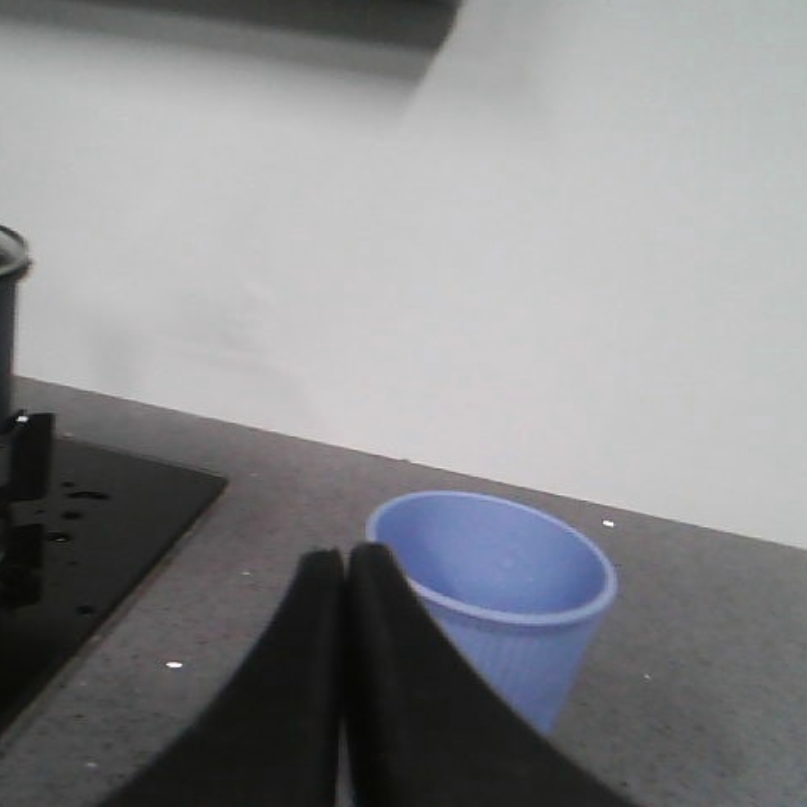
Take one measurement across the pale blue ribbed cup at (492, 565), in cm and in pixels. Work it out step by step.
Real size ~ 8.4 cm
Endpoints: (419, 492), (583, 656)
Size in the image = sqrt((583 - 419)**2 + (656 - 492)**2) = 232 px
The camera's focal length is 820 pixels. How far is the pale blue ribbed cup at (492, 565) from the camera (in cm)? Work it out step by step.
Depth = focal length * real size / size in the image = 820 * 8.4 / 232 = 29.7 cm
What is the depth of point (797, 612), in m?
0.484
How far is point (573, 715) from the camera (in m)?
0.368
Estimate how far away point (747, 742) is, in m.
0.367
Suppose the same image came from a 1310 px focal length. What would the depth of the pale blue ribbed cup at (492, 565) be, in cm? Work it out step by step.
Depth = focal length * real size / size in the image = 1310 * 8.4 / 232 = 47.4 cm
